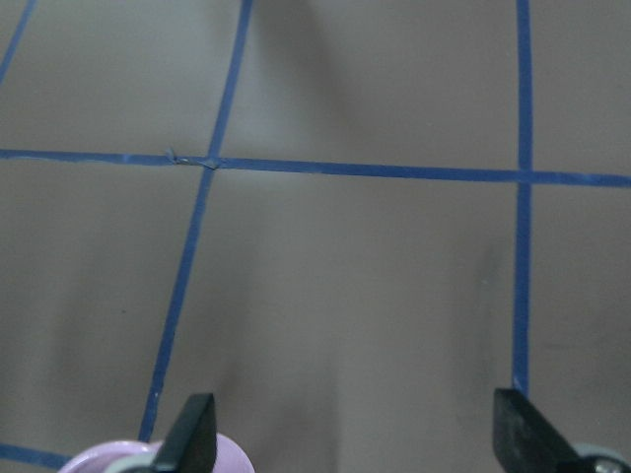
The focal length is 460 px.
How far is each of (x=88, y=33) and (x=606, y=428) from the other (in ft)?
1.710

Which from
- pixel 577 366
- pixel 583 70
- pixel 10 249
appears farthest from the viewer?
pixel 10 249

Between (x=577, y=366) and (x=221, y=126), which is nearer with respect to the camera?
(x=577, y=366)

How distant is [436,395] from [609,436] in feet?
0.349

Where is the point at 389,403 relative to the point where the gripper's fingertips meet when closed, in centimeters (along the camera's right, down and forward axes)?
(3.5, 5.4, 14.6)

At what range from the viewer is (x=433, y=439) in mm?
296

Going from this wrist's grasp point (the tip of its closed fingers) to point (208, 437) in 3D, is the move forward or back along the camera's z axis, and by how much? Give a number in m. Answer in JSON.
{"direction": "back", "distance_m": 0.025}

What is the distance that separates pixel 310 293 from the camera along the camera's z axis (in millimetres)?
331

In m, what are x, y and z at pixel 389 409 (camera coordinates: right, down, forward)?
(0.046, 0.118, 0.304)

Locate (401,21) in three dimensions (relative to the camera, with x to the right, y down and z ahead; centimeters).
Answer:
(6.6, -17.4, 37.3)

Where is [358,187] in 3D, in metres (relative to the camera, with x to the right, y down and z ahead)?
(0.028, -0.035, 0.344)

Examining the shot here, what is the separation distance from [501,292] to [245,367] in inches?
7.31

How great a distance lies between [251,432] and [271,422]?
0.015 metres

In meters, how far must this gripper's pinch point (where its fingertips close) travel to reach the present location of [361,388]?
0.158

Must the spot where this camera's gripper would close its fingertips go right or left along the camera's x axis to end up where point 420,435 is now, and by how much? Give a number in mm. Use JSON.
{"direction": "right", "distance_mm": 54}

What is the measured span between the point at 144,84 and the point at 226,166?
0.114 m

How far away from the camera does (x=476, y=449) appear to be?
29.1cm

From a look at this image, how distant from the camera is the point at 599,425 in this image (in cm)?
28.2

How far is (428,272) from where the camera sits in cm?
32.1

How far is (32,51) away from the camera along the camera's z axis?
16.89 inches

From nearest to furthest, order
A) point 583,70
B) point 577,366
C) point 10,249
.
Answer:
1. point 577,366
2. point 583,70
3. point 10,249

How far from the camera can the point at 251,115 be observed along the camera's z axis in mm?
374

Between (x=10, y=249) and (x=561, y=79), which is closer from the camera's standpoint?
(x=561, y=79)

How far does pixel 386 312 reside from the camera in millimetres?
319

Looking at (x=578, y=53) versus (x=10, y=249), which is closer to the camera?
(x=578, y=53)

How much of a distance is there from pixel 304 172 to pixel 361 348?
139 mm

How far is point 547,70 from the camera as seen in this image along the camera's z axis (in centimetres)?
34.3
